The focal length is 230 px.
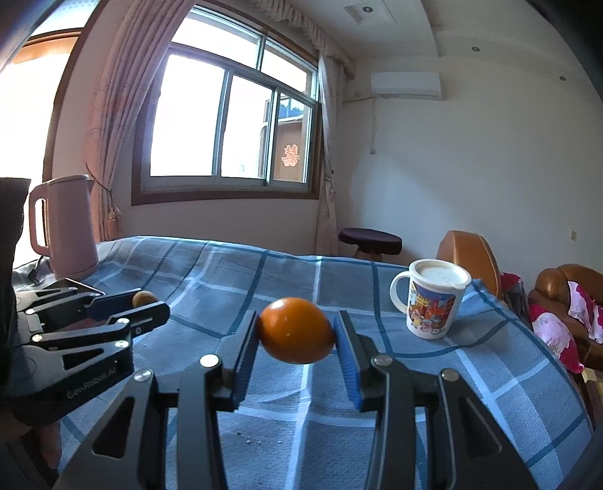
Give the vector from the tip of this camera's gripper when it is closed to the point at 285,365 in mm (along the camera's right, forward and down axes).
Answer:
(-11, 101, 79)

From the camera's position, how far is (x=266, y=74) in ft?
4.76

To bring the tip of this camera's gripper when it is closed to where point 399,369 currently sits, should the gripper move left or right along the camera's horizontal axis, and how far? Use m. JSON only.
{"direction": "right", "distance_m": 0.037}

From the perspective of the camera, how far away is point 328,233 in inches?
98.31

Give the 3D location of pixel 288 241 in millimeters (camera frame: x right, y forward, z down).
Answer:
(-55, 2217, -156)

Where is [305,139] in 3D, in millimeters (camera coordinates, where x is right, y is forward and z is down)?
(119, 2213, -1252)

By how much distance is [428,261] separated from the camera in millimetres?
319

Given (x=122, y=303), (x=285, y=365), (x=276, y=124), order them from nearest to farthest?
(x=122, y=303), (x=285, y=365), (x=276, y=124)

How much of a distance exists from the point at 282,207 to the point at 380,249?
0.95m

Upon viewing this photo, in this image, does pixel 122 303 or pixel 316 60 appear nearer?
pixel 122 303

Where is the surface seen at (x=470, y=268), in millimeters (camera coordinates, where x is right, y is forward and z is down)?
(882, 904, 54)

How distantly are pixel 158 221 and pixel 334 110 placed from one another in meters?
2.00

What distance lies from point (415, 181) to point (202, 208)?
6.602ft

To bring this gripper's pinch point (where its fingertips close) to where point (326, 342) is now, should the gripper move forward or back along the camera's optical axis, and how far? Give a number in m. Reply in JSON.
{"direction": "back", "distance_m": 0.024}

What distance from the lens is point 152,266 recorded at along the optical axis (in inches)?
15.96

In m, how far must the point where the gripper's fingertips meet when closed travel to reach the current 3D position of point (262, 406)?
0.11

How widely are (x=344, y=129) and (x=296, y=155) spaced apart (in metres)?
0.75

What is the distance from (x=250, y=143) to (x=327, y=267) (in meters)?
1.65

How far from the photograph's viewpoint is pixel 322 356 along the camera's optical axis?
0.11 m

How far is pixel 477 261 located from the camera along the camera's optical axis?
2.996ft

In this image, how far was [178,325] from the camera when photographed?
0.888 ft

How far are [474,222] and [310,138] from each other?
1895mm

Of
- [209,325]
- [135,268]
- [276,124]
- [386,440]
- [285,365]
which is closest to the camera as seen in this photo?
[386,440]

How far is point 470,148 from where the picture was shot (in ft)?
5.19

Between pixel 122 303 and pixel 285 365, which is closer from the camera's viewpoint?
pixel 122 303

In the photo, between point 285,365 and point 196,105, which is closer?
point 285,365

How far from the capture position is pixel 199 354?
23.2 cm
